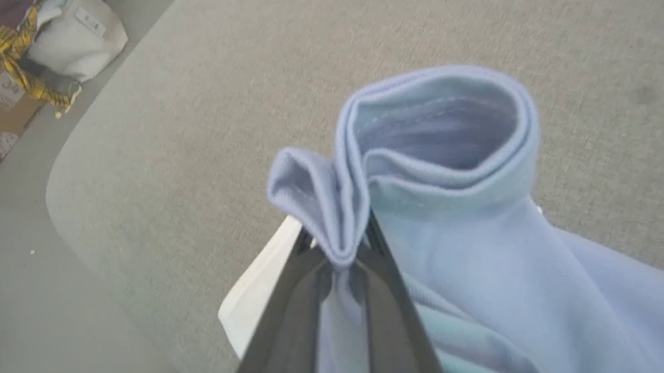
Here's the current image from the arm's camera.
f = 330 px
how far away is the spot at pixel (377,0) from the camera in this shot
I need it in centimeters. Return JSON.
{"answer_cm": 28.1}

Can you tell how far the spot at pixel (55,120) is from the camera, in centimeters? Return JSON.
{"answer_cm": 127.2}

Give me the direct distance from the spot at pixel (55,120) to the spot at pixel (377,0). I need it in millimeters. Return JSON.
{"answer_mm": 1532}

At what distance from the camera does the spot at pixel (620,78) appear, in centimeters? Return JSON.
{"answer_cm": 18.5}

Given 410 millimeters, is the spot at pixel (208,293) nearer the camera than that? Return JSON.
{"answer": true}

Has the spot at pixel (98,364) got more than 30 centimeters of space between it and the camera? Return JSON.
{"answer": true}

